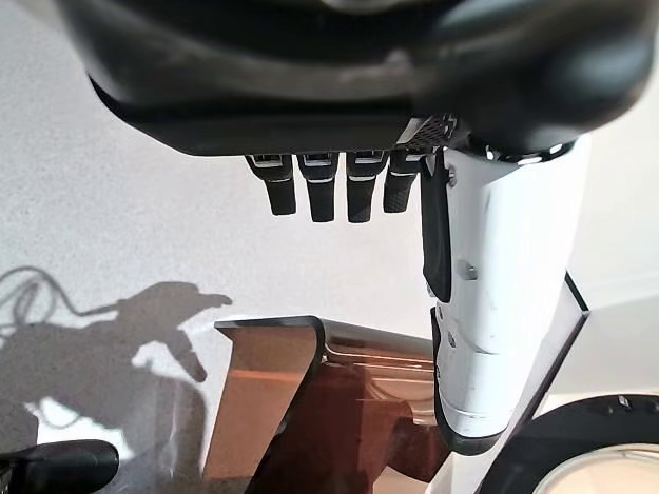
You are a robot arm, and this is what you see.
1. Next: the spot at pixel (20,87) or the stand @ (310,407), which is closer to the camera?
The stand @ (310,407).
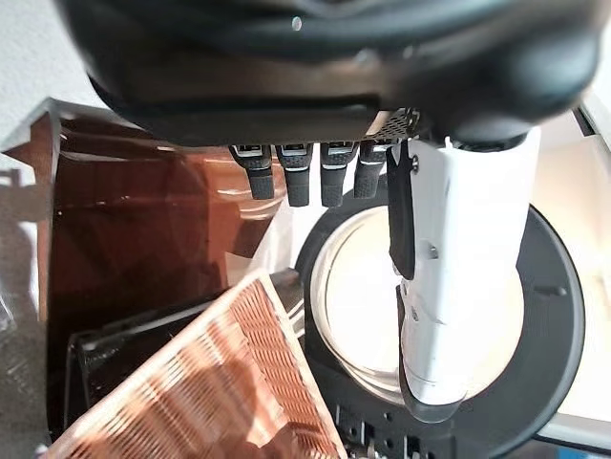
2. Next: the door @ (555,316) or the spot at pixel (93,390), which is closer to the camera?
The spot at pixel (93,390).
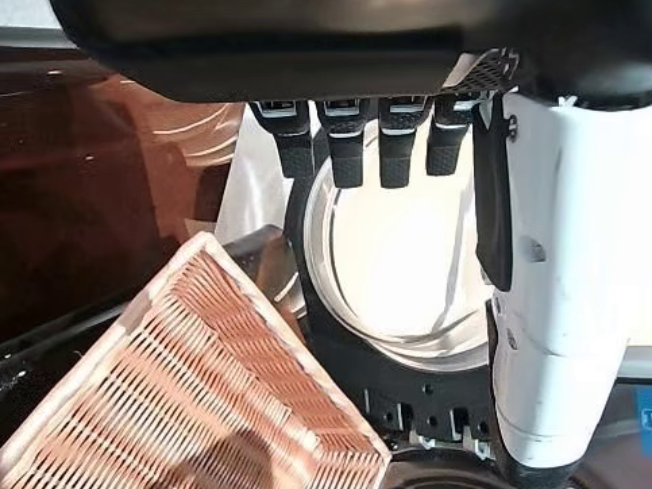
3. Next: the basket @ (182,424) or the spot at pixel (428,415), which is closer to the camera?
The basket @ (182,424).
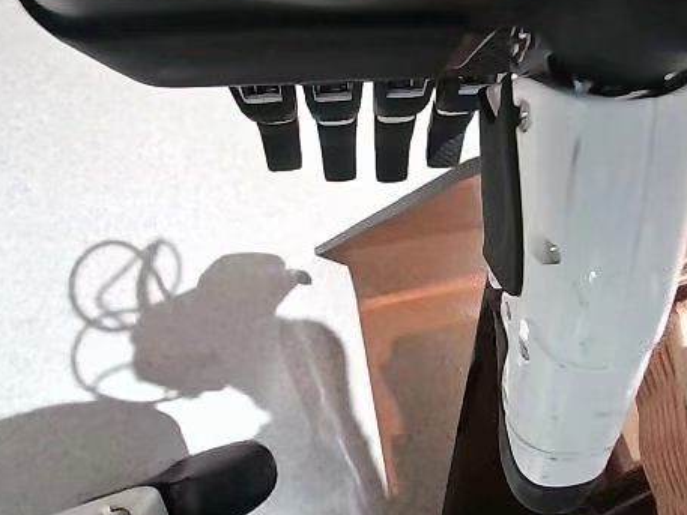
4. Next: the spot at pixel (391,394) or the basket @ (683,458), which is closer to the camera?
The basket @ (683,458).
